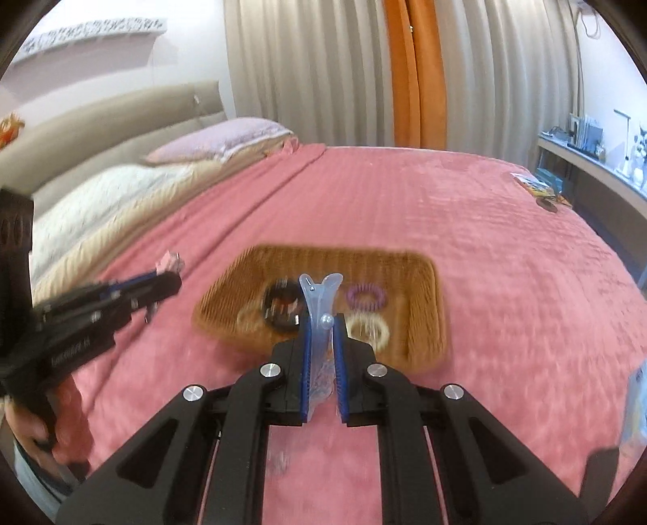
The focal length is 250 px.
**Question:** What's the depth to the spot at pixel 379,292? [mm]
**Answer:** about 332 mm

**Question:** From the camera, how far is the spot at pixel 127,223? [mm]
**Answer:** about 482 mm

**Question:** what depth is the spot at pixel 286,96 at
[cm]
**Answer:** about 172.0 cm

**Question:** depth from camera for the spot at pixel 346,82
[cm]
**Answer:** about 151.8 cm

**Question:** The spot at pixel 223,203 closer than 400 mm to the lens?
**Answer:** no

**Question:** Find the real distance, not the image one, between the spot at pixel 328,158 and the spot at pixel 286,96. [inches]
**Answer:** about 44.5 in

